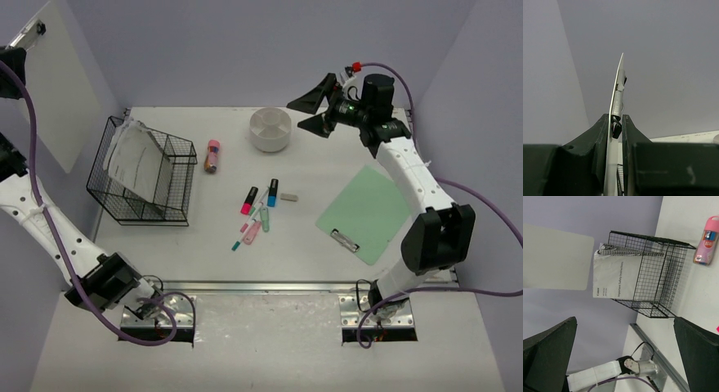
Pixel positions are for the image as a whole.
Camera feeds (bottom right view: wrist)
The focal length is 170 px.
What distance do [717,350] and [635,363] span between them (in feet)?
2.054

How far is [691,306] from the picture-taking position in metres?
0.528

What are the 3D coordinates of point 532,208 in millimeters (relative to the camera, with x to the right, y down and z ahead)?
(-335, -326, 632)

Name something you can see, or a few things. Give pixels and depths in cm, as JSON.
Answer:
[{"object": "booklet", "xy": [616, 274], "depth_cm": 58.0}]

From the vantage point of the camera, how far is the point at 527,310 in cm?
75.2

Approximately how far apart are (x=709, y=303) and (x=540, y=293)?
67.3 centimetres

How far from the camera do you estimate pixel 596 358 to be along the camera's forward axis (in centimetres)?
95.3

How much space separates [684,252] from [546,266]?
1.537 ft

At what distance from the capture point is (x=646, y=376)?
727mm

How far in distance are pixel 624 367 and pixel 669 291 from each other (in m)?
0.337

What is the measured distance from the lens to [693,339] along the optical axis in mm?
104

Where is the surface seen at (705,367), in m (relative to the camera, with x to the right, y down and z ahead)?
(0.046, 0.040, 0.089)

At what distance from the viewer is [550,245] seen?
0.529 meters

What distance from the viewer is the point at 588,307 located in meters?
0.836

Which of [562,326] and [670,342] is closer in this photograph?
[562,326]

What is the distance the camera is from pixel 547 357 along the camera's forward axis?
9.5 centimetres

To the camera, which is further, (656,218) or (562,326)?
(656,218)

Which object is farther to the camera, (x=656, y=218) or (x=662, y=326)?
(x=656, y=218)
